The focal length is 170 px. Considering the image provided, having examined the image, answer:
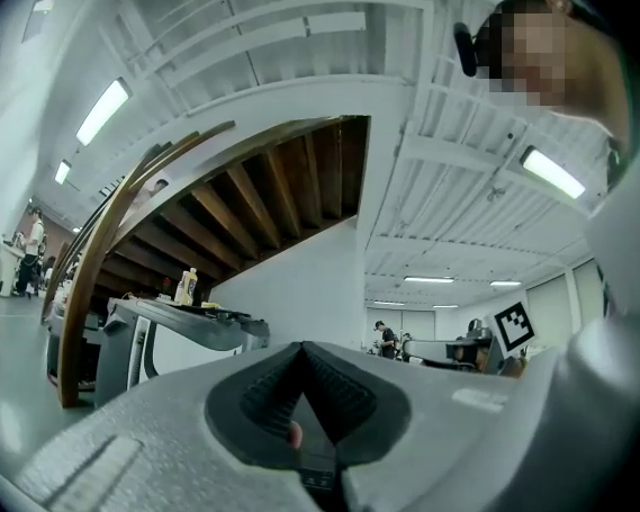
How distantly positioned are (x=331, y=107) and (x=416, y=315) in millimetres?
5146

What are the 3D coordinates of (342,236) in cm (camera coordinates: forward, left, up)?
(206.6, -27.7, 23.5)

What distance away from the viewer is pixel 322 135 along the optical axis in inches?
44.31

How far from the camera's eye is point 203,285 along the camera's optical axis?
1875mm

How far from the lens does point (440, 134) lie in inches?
44.75

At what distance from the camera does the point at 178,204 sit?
985 mm

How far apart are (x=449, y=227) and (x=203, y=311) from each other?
310.2 cm

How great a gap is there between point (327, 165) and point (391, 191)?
0.904 m

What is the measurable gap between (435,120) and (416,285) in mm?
3727

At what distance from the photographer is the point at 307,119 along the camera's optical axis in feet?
3.252

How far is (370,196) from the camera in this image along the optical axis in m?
1.638

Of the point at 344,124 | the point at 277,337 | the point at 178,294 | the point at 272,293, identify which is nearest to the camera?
the point at 178,294

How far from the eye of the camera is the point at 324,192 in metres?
1.704

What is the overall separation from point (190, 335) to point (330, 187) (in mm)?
1610

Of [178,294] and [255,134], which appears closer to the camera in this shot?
[178,294]

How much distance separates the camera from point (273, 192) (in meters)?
1.333

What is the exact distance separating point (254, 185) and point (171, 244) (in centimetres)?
91.3

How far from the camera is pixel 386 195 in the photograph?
1604 millimetres

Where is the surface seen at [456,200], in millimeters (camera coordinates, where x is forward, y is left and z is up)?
(1786, -1711, 685)

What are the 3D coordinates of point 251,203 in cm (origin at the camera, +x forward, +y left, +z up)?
(124.9, 54.1, 42.5)

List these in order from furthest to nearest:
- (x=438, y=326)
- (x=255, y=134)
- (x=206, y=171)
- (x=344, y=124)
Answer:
(x=438, y=326) → (x=344, y=124) → (x=255, y=134) → (x=206, y=171)

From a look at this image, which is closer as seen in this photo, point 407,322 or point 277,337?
point 277,337

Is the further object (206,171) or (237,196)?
(237,196)
